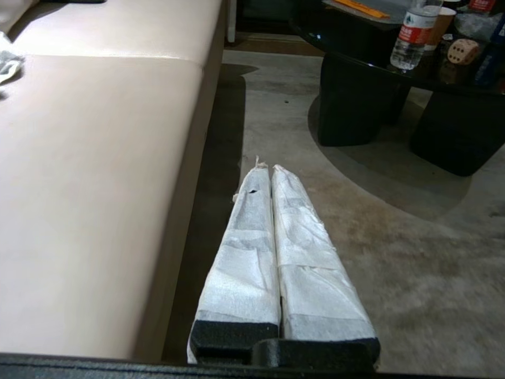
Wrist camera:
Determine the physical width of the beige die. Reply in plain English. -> I'd put it at 68 millimetres.
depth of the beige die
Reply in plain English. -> About 838 millimetres from the camera.
